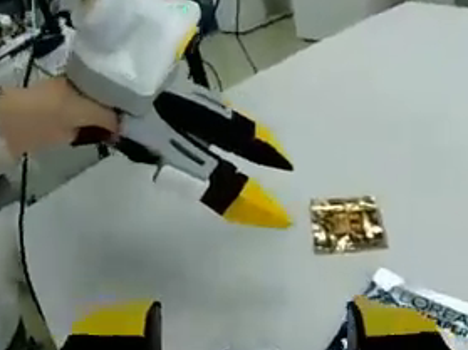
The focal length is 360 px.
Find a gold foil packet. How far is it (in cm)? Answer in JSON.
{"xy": [348, 223], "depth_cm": 30.4}
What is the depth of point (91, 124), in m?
0.222
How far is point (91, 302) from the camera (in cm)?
27.5
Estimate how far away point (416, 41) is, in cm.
66.5
